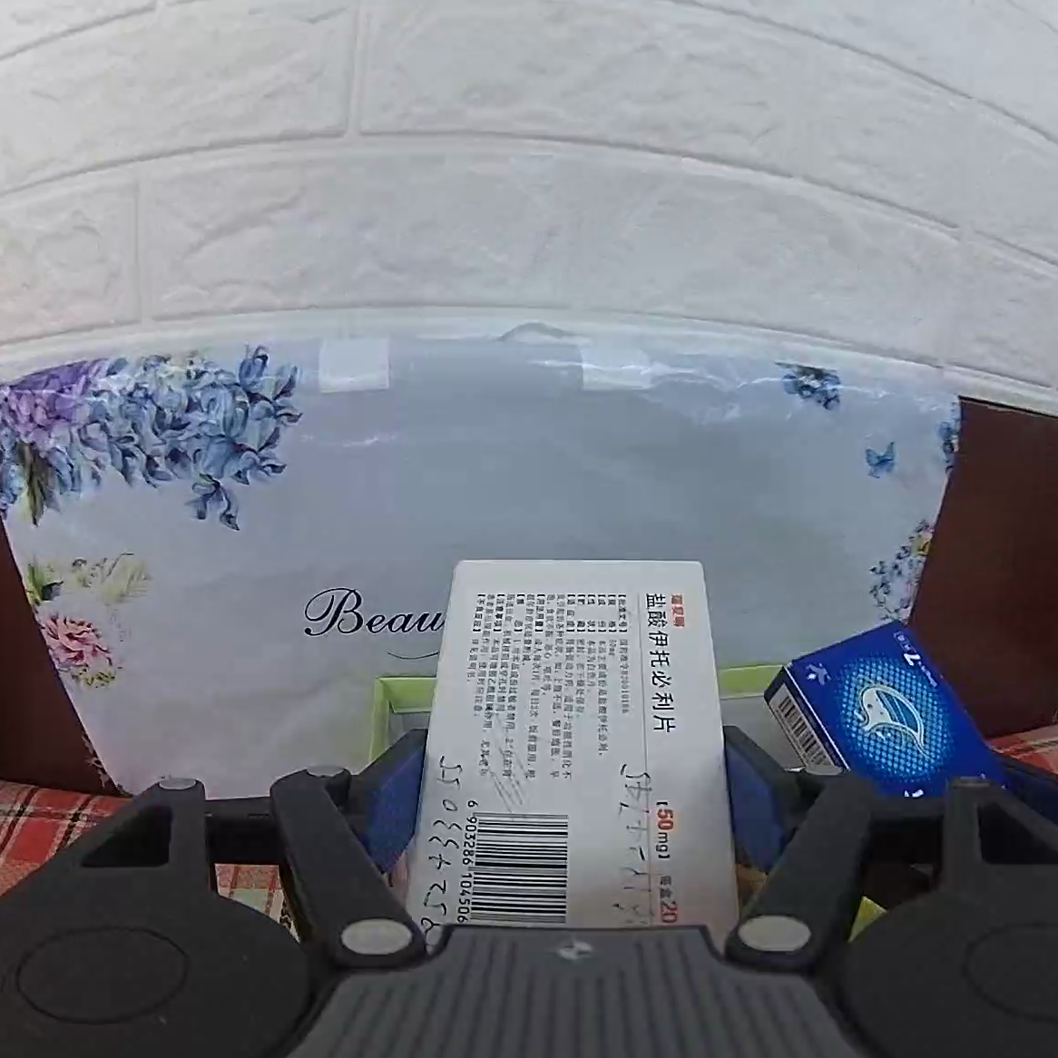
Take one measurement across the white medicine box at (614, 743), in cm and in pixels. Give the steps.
Physical size ≈ 6.3 cm
Opposite edges: (426, 740), (723, 746)
Size in the image = sqrt((723 - 426)^2 + (746 - 740)^2) = 297 px
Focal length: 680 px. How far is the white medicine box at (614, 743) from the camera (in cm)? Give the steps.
Depth = focal length * physical size / size in the image = 680 * 6.3 / 297 = 14.4 cm
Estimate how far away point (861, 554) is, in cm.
33.5
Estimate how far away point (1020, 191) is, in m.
0.268
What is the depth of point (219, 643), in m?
0.299
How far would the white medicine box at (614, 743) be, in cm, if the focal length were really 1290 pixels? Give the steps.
Depth = focal length * physical size / size in the image = 1290 * 6.3 / 297 = 27.4 cm
